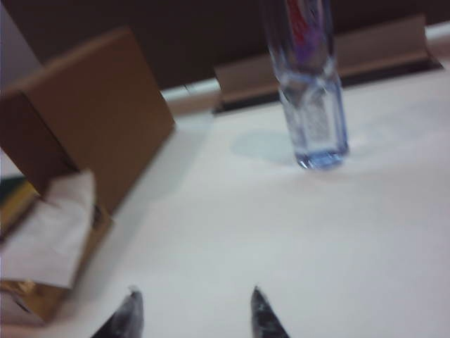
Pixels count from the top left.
(1) Camera-to-cardboard box seen at <93, 112> range? Give it in millimeters.
Solution: Estimated at 403 millimetres.
(2) Operator question: how far should I jog the arm left/right and up/down to center on the bottle seen at <297, 24>? Give it in millimeters.
Solution: Shift it 64 millimetres right and 42 millimetres up.
(3) Left/right offset of the cardboard box seen at <93, 112> with respect to the end effector? Give it in millimeters.
Solution: Around 168 millimetres left.
(4) How far does the hand have to reach forward to get level with the bottle seen at <297, 24>? Give it in millimeters.
Solution: Around 242 millimetres forward.
